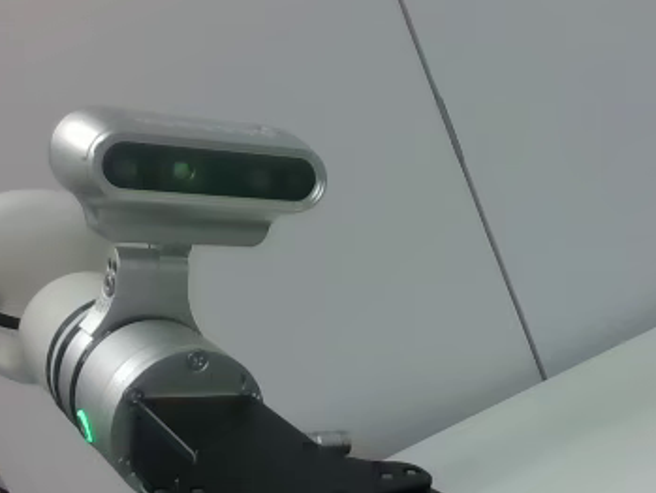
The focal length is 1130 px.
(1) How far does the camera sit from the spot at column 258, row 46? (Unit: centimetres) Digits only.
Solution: 78.7
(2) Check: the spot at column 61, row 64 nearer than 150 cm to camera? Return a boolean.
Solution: true
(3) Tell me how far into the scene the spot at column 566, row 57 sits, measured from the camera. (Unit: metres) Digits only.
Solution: 0.829
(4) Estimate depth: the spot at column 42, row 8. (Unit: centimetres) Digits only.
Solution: 75.8
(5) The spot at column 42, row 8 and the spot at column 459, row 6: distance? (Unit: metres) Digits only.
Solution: 0.280
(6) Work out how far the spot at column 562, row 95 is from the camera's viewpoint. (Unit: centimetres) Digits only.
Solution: 83.3
